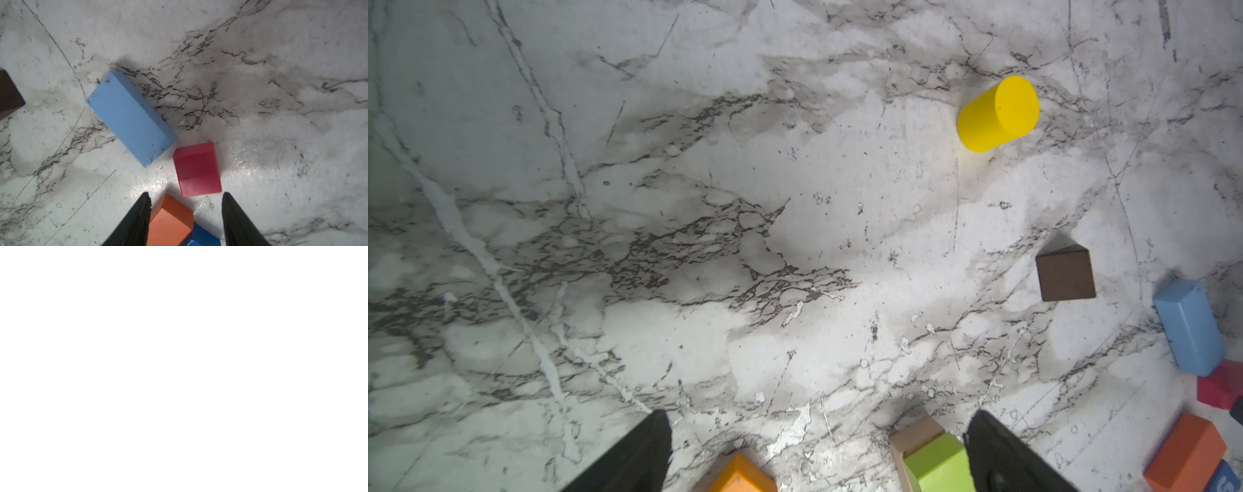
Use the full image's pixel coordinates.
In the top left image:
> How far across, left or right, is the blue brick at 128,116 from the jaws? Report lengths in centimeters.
That's 3.7 centimeters left.
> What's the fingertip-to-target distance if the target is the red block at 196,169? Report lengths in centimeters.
That's about 2.0 centimeters.
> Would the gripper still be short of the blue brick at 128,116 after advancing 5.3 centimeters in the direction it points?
no
